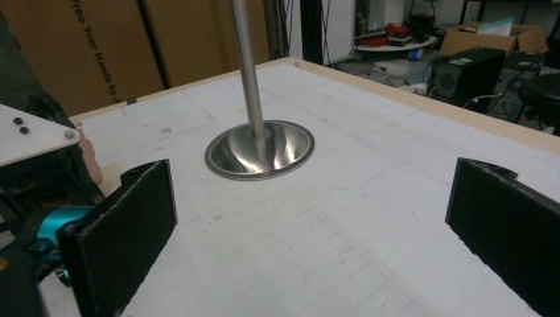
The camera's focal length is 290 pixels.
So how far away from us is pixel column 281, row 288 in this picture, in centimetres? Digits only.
21.2
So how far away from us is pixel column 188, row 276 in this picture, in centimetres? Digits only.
23.0
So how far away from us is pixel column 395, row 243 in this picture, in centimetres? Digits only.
23.5
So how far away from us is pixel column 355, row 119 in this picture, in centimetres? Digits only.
42.6
